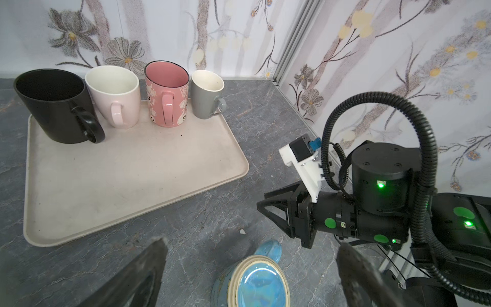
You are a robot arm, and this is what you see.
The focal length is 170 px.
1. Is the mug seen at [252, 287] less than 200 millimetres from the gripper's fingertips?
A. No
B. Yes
B. Yes
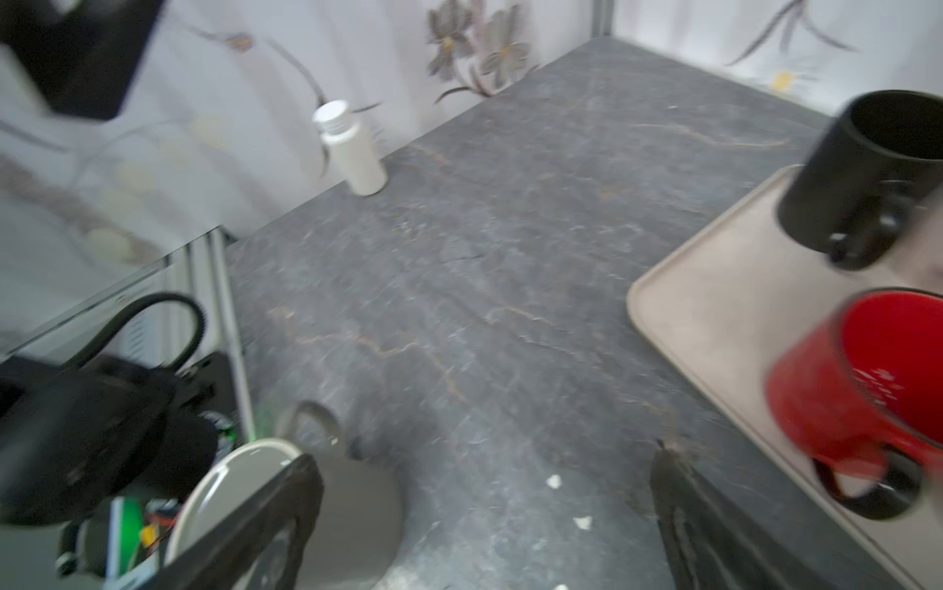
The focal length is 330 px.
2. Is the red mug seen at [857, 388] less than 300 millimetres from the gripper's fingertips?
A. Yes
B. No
A. Yes
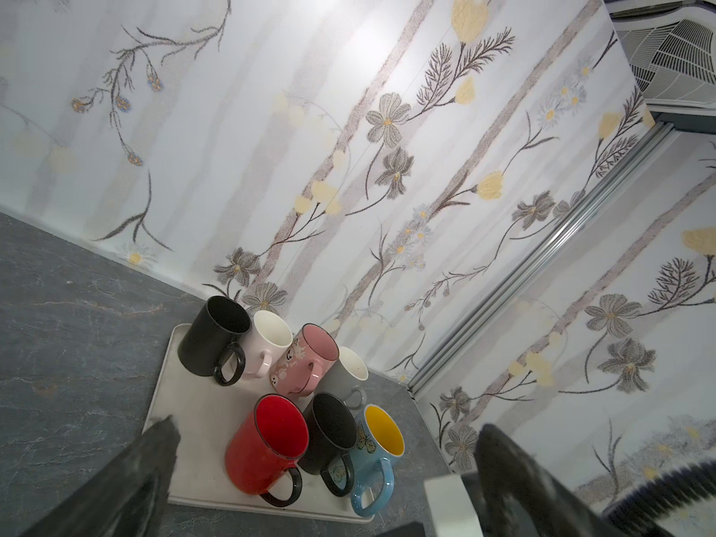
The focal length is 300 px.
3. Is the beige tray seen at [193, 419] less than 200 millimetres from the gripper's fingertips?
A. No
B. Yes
A. No
